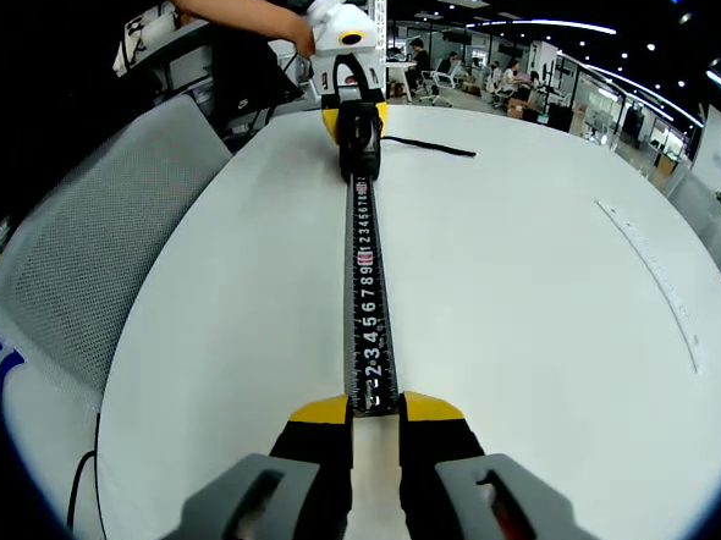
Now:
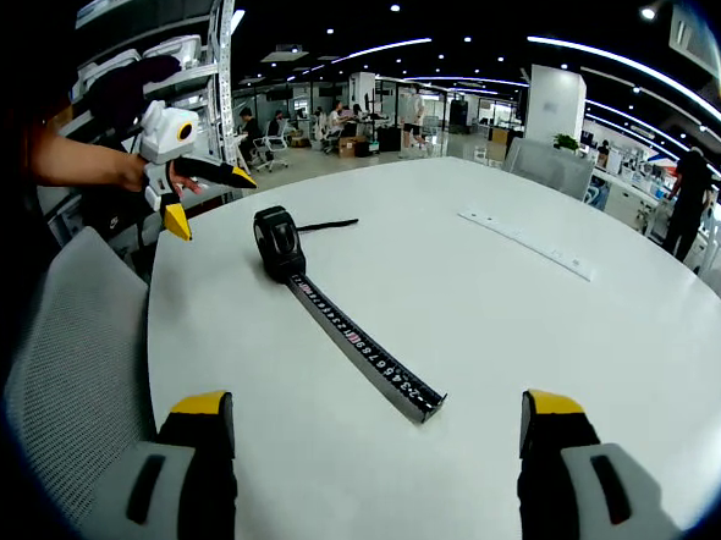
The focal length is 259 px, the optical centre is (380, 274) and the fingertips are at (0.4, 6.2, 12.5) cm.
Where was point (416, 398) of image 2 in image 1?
[369, 378]
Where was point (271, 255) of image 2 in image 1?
[345, 149]
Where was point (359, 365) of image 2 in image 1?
[346, 296]
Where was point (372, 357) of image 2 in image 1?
[365, 292]
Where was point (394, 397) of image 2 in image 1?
[347, 360]
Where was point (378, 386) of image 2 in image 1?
[345, 335]
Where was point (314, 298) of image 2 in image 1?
[361, 200]
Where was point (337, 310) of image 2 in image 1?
[374, 221]
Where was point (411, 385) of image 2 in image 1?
[379, 357]
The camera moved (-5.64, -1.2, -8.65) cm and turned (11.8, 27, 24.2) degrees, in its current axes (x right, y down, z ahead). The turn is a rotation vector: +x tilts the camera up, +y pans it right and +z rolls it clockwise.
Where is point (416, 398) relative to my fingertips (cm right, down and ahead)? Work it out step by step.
In image 1: (369, 378)
Lens distortion: small
With the camera's turn undone = (369, 378) rotated by (-11.8, -27, -24.2) degrees = (299, 484)
Parallax in x = 299 - 416 = -117 px
Pixels from centre = 299 - 380 = -81 px
Depth = (focal length × move right - pixels from centre × move ahead) / parallax = (259 × (-5.64) - (-81) × (-8.65)) / (-117) = (-1460.76 - 700.65) / (-117) = -2161.41 / (-117) = 18.5 cm
Right of the camera ≈ 2.8 cm
Down from the camera ≈ 9.7 cm
Offset = (right, down, depth) - fingertips = (2.8, 9.7, 18.5) - (0.4, 6.2, 12.5) = (2.4, 3.5, 6.0) cm
Would the fingertips close on that exact spot? no
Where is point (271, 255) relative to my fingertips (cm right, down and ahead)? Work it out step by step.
In image 1: (345, 149)
Lens distortion: small
With the camera's turn undone = (345, 149) rotated by (-11.8, -27, -24.2) degrees = (163, 244)
Parallax in x = 163 - 271 = -108 px
Pixels from centre = 163 - 380 = -217 px
Depth = (focal length × move right - pixels from centre × move ahead) / parallax = (259 × (-5.64) - (-217) × (-8.65)) / (-108) = (-1460.76 - 1877.05) / (-108) = -3337.81 / (-108) = 30.9 cm
Right of the camera ≈ -13.8 cm
Down from the camera ≈ -2.3 cm
Offset = (right, down, depth) - fingertips = (-13.8, -2.3, 30.9) - (0.4, 6.2, 12.5) = (-14.2, -8.5, 18.4) cm
Would the fingertips close on that exact spot? no
